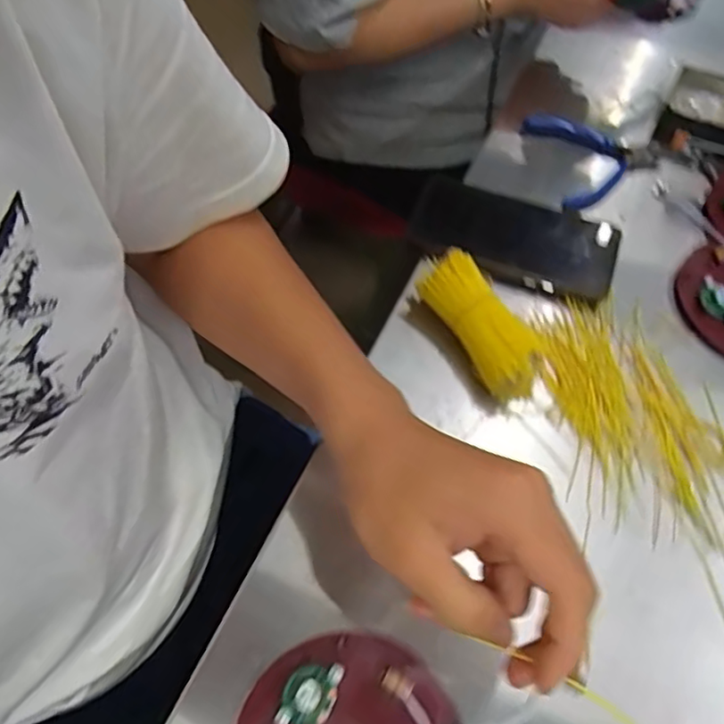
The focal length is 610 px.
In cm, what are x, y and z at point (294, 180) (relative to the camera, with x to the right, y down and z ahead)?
(-10.8, -29.0, 97.5)

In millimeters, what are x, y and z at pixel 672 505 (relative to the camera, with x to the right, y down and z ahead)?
(206, 95, 405)

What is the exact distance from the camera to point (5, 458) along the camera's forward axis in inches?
9.81

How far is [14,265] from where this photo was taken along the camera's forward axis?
22.4cm

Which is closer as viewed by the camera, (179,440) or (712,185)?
(179,440)

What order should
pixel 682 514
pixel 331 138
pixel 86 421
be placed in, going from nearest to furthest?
pixel 86 421, pixel 682 514, pixel 331 138

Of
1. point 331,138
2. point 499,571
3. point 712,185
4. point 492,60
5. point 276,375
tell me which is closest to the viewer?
point 499,571

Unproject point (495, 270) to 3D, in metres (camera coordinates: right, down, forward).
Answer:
(0.108, -0.074, 0.493)

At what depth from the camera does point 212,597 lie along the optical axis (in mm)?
511

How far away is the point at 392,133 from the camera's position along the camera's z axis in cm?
78.1

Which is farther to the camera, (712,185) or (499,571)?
(712,185)

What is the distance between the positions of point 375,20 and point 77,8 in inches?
17.70

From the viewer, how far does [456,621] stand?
0.862 ft

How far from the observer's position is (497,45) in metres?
0.72

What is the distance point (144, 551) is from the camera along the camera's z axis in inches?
16.35

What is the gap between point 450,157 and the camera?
30.52 inches

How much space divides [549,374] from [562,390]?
0.59 inches

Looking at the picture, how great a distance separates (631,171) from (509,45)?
250 mm

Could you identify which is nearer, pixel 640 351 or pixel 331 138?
pixel 640 351

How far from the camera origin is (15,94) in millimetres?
203

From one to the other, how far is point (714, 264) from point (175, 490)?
1.511 ft

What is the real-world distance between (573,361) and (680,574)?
0.517ft

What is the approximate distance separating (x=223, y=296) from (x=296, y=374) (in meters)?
0.07
